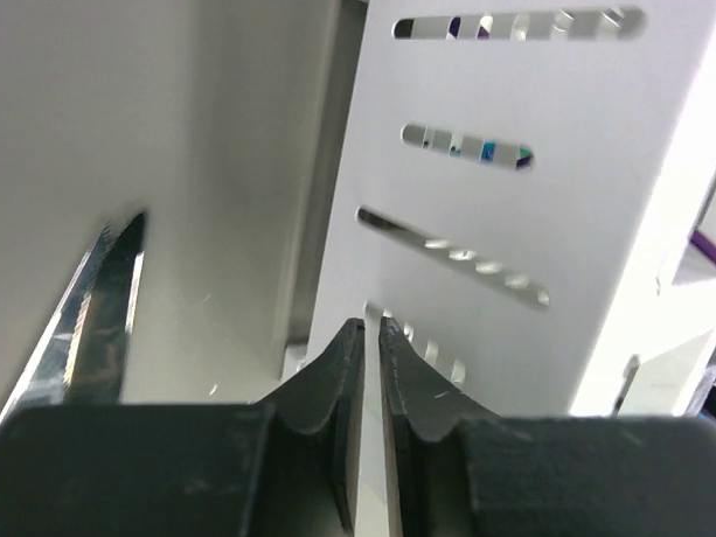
Measured from the camera, the farther of pixel x=162, y=223 and pixel x=646, y=251 is pixel x=162, y=223.
Comparing pixel x=311, y=245 and pixel x=373, y=230, the smaller distance from the camera belongs to pixel x=373, y=230.
The estimated distance from pixel x=238, y=334 to pixel x=646, y=251 is 0.157 m.
The vector from pixel x=373, y=230 to pixel x=311, y=245 has a length of 0.059 m.
The distance of pixel x=603, y=334 from pixel x=190, y=218 is about 0.139 m.
